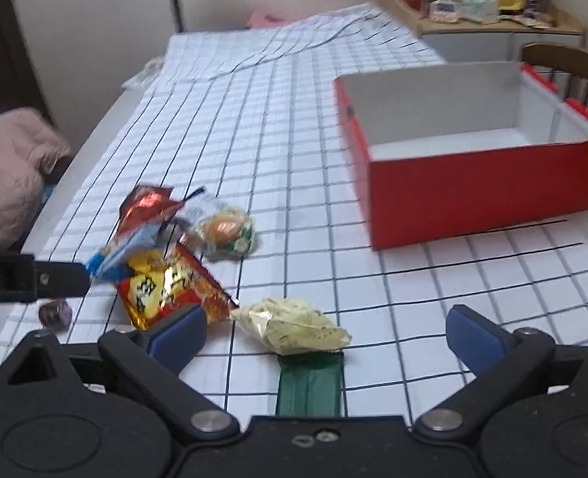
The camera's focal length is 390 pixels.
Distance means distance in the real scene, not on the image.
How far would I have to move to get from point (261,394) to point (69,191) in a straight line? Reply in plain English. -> Looks like 19.6 in.
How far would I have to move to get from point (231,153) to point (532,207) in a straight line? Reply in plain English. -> Looks like 16.5 in.
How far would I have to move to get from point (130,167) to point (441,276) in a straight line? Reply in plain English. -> Looks like 20.0 in.
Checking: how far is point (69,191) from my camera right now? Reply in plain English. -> 23.0 in.
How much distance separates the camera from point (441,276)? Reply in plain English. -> Point (441,276) sits about 13.9 in away.
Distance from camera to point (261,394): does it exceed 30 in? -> no
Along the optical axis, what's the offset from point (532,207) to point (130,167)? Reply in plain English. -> Roughly 9.7 in farther from the camera.
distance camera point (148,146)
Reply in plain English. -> Depth: 25.6 in.
